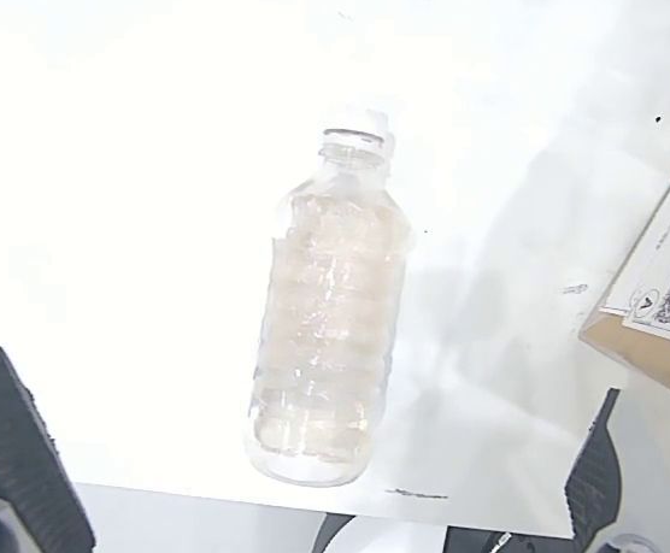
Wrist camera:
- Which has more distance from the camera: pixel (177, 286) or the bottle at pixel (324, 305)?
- pixel (177, 286)
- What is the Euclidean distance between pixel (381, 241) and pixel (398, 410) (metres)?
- 0.106 m
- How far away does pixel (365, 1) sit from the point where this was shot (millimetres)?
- 314 mm
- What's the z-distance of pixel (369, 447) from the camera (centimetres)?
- 30.8 cm
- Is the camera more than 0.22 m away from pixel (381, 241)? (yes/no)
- yes
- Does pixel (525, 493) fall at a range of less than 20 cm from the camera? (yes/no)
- no
